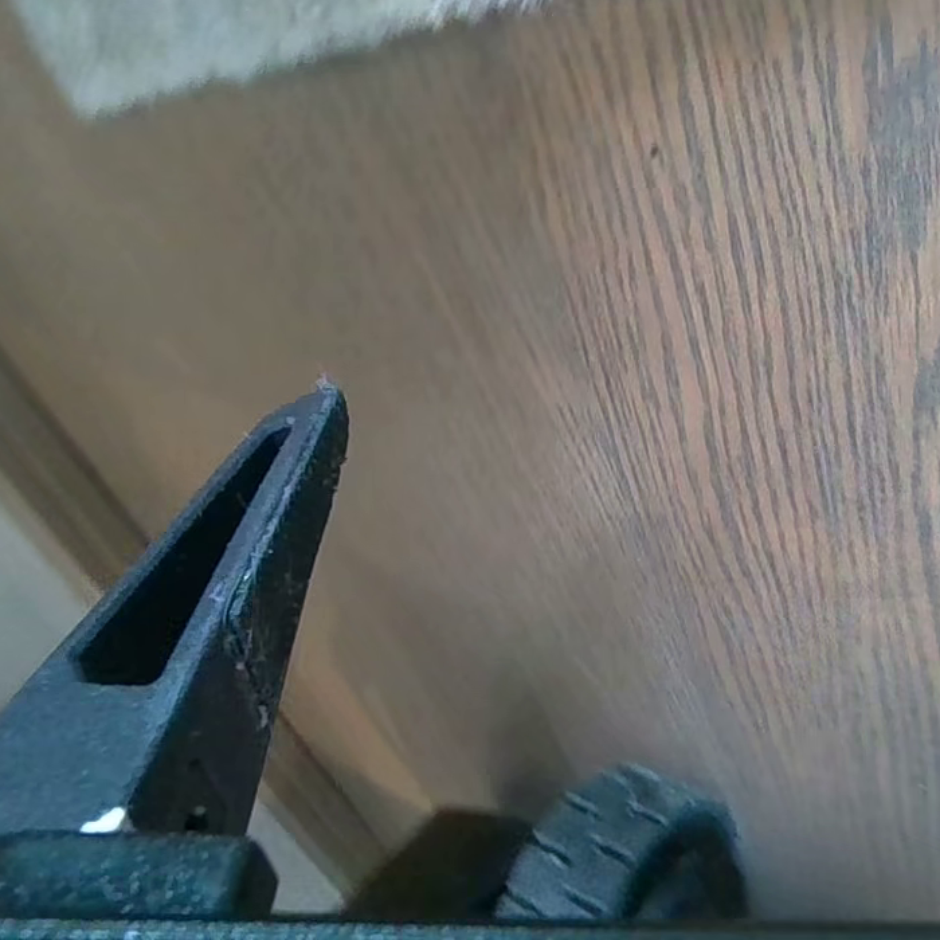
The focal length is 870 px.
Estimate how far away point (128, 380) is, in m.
0.572
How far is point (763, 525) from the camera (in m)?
0.286
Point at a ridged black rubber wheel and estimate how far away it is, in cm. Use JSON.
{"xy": [629, 850], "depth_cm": 37.7}
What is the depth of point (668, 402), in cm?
27.6
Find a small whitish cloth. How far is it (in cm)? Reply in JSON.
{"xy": [140, 35], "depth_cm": 30.7}
